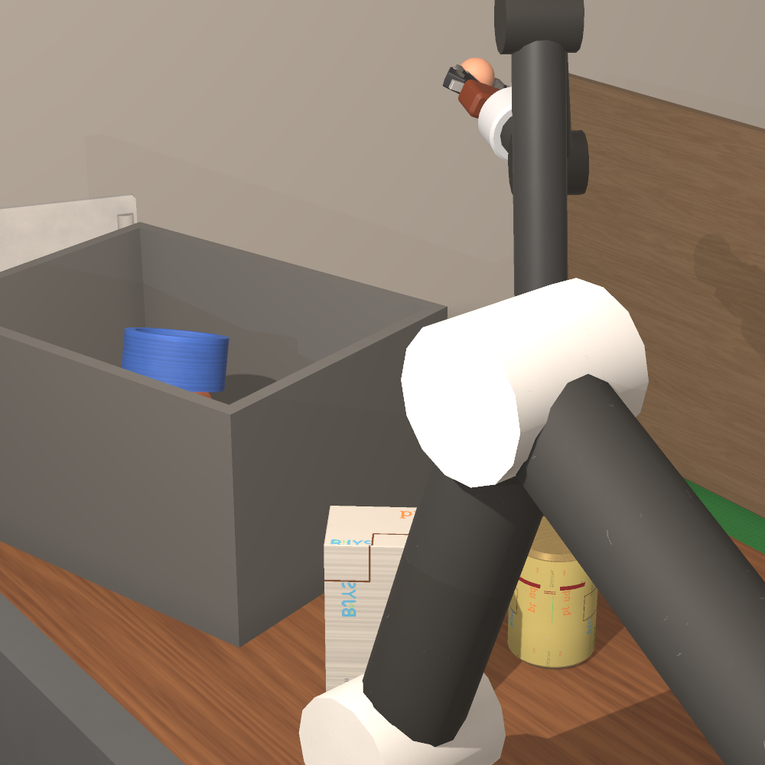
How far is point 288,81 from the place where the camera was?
4297mm

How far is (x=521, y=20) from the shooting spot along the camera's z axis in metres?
1.442

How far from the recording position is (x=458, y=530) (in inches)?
39.22

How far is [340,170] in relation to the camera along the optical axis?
4437 mm

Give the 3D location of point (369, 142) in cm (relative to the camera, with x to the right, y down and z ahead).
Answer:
(-3.4, -61.4, 443.5)

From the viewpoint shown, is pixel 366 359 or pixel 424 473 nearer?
pixel 366 359

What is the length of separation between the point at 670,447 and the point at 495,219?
1043 millimetres

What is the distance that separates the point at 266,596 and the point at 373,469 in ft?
0.536

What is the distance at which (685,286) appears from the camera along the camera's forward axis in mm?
3692

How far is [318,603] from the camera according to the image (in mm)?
1547

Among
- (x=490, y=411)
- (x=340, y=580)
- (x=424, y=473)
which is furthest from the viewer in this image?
(x=424, y=473)

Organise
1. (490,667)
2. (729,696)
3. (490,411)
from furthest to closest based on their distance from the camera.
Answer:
1. (490,667)
2. (490,411)
3. (729,696)

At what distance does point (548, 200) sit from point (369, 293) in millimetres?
239

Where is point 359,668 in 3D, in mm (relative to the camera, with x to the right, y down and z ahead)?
(-18, 221, 1337)

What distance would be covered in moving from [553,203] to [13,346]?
49.3 cm

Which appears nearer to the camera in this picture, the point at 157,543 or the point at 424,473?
the point at 157,543

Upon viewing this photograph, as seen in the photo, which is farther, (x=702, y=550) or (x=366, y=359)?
(x=366, y=359)

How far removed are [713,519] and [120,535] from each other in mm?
756

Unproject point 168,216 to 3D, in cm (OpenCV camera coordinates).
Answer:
(-53.4, -41.5, 432.3)

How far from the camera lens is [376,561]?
1.298 m

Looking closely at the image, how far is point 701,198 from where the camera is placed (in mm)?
3590

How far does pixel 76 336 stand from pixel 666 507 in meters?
1.012

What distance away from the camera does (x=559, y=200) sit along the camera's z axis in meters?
1.482
